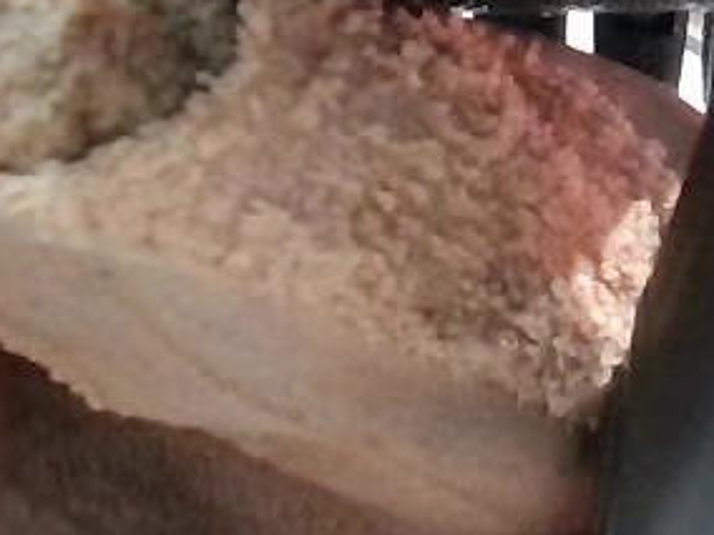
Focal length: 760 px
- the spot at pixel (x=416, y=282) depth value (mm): 79
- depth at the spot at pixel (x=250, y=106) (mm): 78
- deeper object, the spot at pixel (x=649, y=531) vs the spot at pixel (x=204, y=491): spot at pixel (x=204, y=491)
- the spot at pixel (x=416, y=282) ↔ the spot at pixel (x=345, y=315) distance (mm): 8
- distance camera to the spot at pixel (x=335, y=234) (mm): 78
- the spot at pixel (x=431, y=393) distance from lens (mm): 84
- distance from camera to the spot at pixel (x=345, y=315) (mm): 80
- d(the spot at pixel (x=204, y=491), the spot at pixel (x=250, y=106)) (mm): 64
